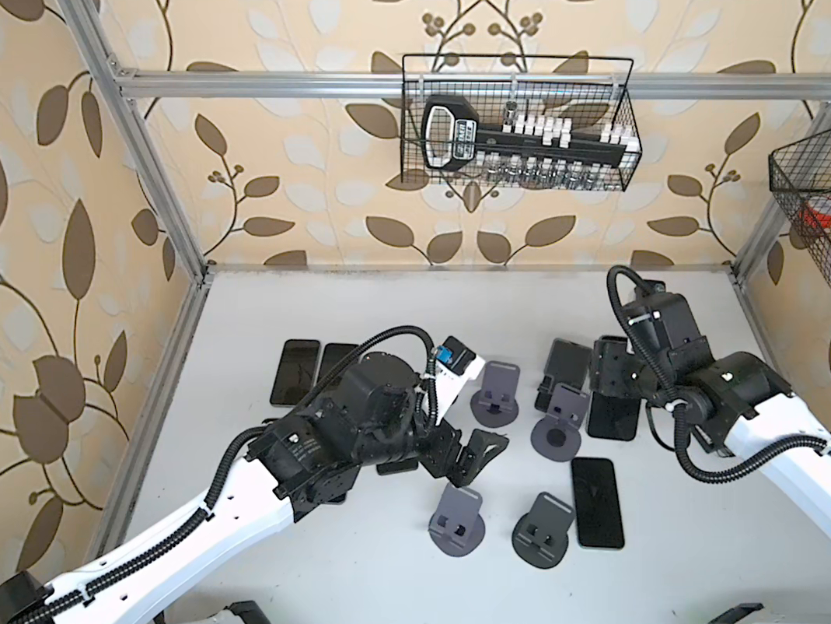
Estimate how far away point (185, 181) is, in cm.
111.1
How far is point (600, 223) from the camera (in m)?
1.180
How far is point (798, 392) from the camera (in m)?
1.089
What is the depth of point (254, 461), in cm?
50.5
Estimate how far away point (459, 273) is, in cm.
125.4
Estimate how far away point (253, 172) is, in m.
1.091
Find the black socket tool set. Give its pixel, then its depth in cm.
(454, 137), 86.2 cm
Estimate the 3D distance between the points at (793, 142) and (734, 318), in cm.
41.4
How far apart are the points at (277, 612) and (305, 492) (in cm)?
43.8
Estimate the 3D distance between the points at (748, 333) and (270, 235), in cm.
98.9
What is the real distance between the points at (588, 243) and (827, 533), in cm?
81.5
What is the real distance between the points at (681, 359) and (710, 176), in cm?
65.8
